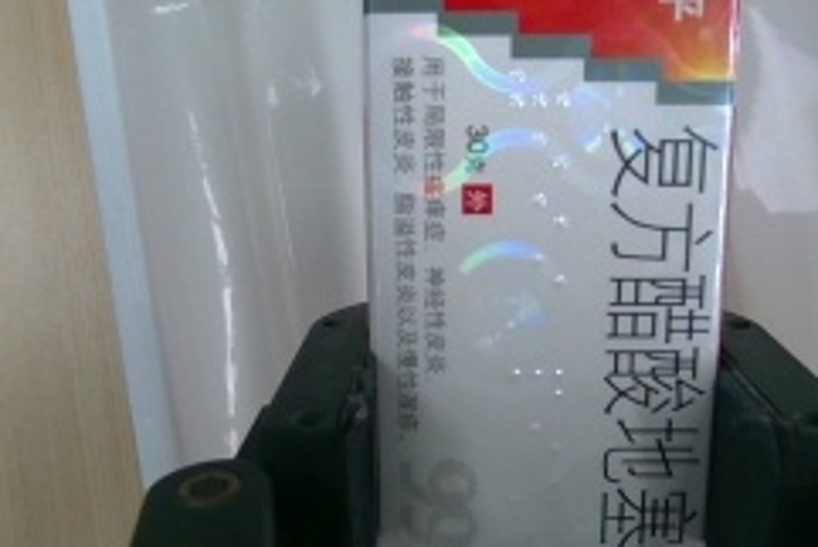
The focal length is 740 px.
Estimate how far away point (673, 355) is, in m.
0.083
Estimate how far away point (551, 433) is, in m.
0.084
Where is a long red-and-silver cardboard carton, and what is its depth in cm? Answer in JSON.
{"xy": [548, 300], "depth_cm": 8.2}
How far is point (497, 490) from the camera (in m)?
0.085
